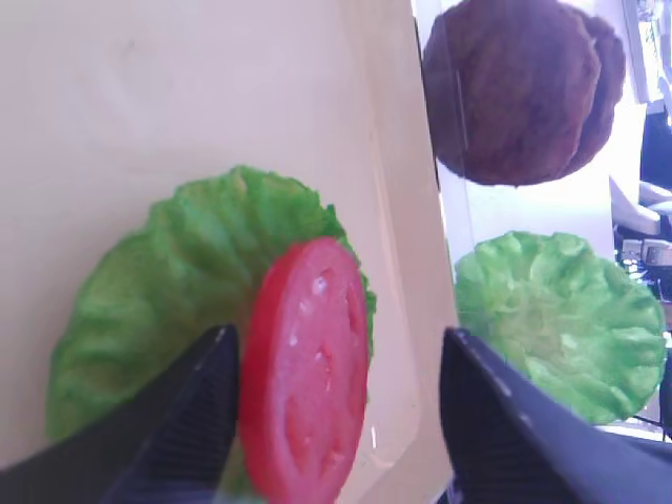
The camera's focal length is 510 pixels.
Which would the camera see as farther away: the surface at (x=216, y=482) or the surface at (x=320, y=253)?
surface at (x=320, y=253)
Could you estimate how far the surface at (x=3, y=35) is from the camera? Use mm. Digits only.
129
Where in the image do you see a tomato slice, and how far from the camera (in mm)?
(x=306, y=368), 131mm
